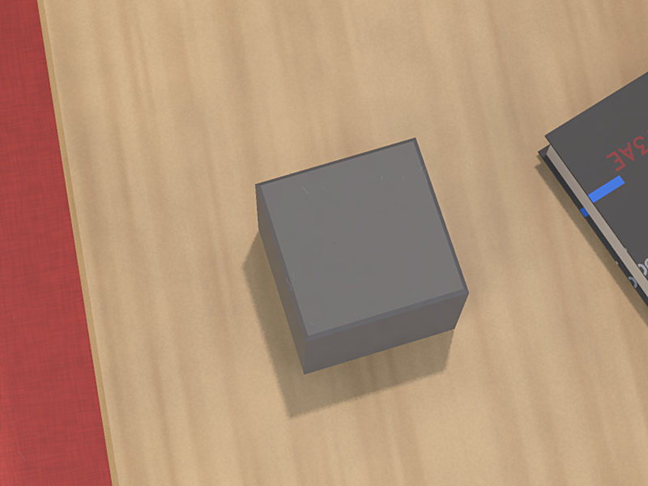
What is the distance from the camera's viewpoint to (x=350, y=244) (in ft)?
1.494

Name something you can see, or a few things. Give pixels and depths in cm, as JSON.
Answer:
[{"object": "block", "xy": [360, 255], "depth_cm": 45.5}]

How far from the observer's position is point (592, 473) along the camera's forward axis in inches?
19.11

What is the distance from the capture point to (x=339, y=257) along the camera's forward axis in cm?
45.4

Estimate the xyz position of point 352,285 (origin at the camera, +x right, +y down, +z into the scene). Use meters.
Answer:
(0.008, 0.011, 0.452)

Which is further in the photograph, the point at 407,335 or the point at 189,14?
the point at 189,14

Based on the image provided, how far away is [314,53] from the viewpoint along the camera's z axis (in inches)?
20.41

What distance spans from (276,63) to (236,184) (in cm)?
4.0

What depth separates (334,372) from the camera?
492 millimetres

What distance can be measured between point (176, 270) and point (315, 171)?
62 mm

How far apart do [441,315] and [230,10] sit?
12.0 centimetres

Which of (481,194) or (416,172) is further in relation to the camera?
(481,194)

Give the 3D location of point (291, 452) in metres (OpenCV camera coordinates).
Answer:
(-0.009, 0.059, 0.486)

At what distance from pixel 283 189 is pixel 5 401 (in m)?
0.704

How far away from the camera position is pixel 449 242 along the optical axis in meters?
0.456

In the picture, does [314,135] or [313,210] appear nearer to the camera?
[313,210]

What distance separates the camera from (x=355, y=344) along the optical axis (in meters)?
0.473

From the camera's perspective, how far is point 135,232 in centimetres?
50.2
